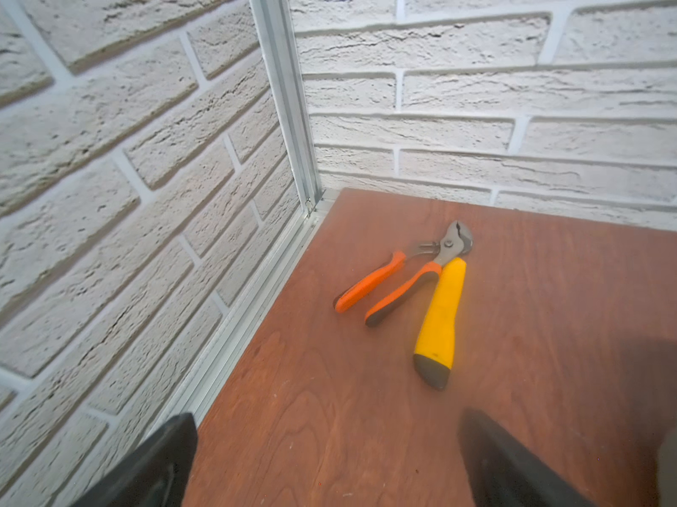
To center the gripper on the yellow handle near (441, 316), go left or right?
right
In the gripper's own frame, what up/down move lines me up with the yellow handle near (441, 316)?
down by 4 in
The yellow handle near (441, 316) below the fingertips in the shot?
no
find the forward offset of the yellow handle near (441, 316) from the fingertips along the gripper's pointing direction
7 in
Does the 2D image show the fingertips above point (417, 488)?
yes
